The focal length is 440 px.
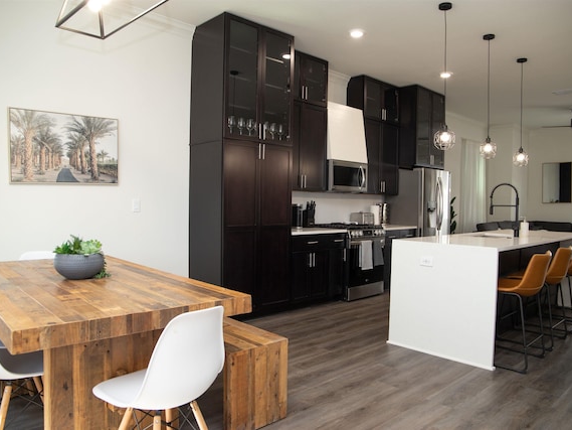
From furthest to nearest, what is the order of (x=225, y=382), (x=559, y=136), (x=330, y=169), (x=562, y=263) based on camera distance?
(x=559, y=136) → (x=330, y=169) → (x=562, y=263) → (x=225, y=382)

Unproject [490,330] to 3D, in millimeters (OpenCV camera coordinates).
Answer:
(1505, 853, 3182)

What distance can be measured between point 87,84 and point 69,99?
0.22 m

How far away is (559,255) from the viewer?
3.62m

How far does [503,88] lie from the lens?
21.5ft

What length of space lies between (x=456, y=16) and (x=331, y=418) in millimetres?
3687

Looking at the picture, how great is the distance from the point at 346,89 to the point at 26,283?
5.01 meters

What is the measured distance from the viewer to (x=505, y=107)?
25.6ft

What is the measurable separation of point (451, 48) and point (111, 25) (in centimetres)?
362

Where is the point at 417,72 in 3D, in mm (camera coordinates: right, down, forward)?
(1768, -1916, 5810)

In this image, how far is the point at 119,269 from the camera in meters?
2.71

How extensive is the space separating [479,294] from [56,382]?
9.13ft

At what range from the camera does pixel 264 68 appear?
4470 mm

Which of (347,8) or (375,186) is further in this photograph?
(375,186)

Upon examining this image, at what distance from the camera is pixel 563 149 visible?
9452 millimetres

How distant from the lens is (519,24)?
423 centimetres

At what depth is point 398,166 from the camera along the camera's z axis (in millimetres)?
6550

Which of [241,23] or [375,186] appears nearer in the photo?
[241,23]

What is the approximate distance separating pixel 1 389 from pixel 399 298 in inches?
115

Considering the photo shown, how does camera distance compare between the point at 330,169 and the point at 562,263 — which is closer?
the point at 562,263

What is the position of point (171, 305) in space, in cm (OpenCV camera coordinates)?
(-47, 37, 181)

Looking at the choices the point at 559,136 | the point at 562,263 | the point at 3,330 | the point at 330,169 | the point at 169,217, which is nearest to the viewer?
the point at 3,330

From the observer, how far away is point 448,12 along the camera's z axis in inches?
157
